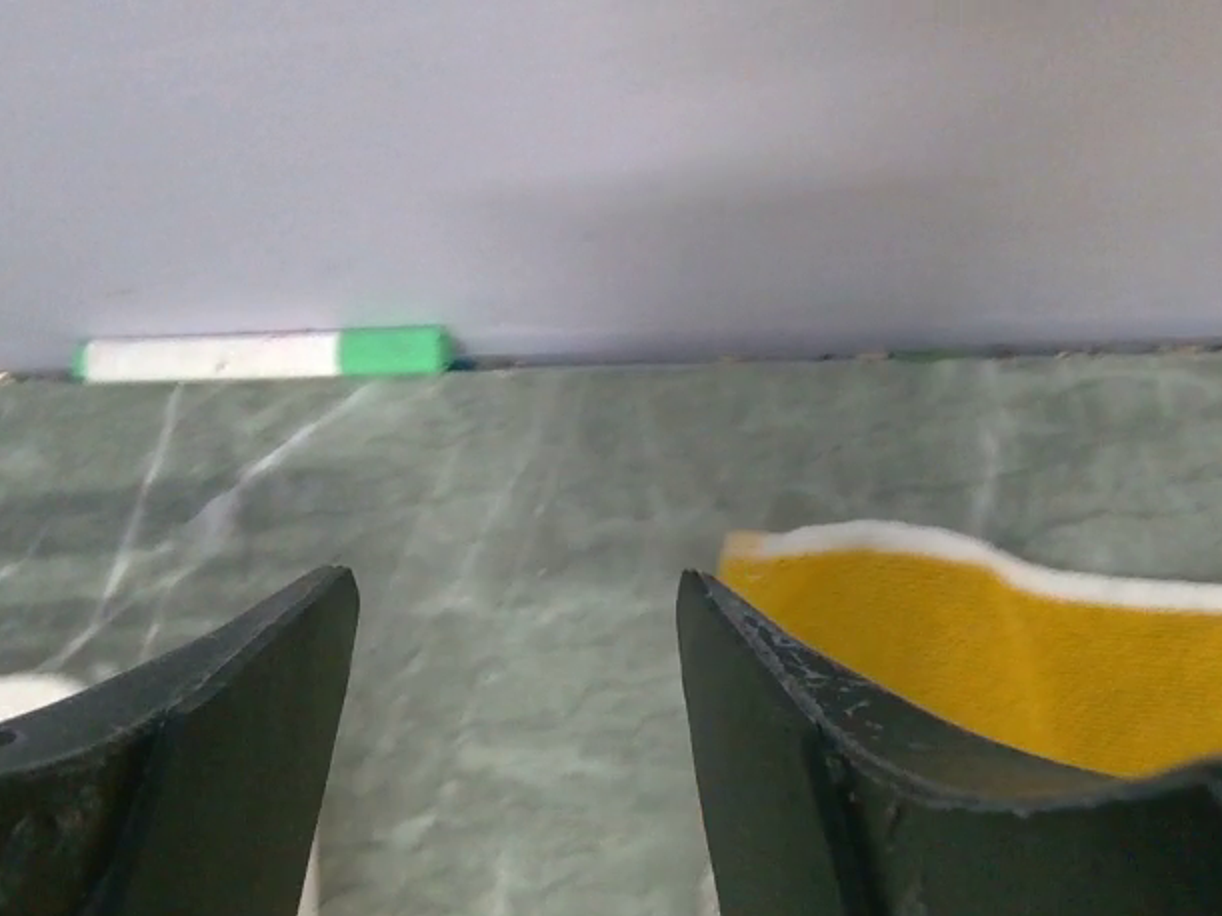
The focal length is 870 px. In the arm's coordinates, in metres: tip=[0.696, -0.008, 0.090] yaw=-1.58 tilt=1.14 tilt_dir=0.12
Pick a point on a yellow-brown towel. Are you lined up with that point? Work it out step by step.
Yellow-brown towel: at (1121, 675)
Where the gripper would land if lowered vertically: (600, 620)
Error right in the image ≈ 0.113 m
Error up in the image ≈ -0.013 m
Image right, in the arm's axes = (cos(yaw), sin(yaw)) = (cos(-1.58), sin(-1.58)) = (-0.009, -1.000)
Image up, in the arm's axes = (-sin(yaw), cos(yaw)) = (1.000, -0.009)
Move = error right · image right + error up · image up = 0.113 · (-0.009, -1.000) + (-0.013) · (1.000, -0.009) = (-0.014, -0.113) m
New position = tip + move = (0.696, -0.008) + (-0.014, -0.113) = (0.682, -0.121) m
Distance to move = √((-0.014)² + (-0.113)²) = 0.114 m
Lined up (within 0.02 m)? 0.114 ≥ 0.02, so no
